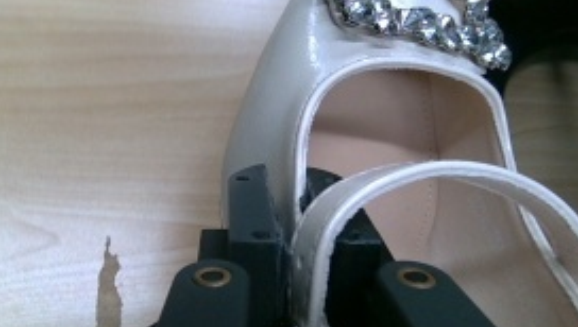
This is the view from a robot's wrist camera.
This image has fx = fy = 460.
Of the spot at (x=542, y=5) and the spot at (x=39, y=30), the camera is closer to the spot at (x=39, y=30).
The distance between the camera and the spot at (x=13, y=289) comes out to 0.154 meters.
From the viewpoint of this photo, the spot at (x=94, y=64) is 0.200 meters away.
